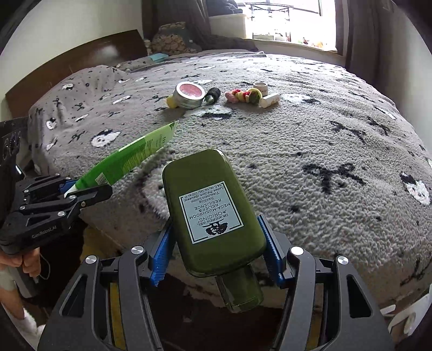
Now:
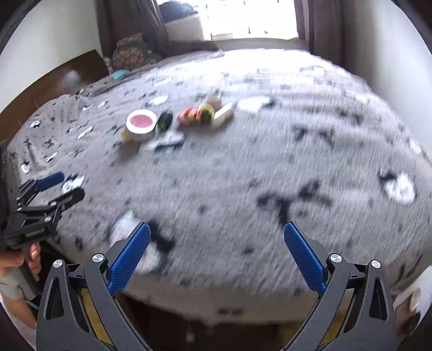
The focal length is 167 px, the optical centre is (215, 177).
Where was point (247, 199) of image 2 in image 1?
[294, 165]
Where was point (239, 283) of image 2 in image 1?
hidden
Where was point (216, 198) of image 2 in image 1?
[266, 160]
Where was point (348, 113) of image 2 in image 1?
[377, 123]
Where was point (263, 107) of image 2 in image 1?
[304, 101]
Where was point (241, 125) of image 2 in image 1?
[286, 110]
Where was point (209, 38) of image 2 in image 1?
[251, 37]
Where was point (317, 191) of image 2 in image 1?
[352, 172]
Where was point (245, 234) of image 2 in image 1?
[293, 192]
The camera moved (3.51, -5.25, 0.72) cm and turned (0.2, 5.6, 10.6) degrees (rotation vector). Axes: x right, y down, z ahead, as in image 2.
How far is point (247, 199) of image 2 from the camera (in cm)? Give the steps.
In image 1: (294, 165)
Lens distortion: too large to triangulate
Estimated depth ≈ 17.8 cm
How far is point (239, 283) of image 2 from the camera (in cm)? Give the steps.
In image 1: hidden, so can't triangulate
Estimated depth ≈ 12.9 cm
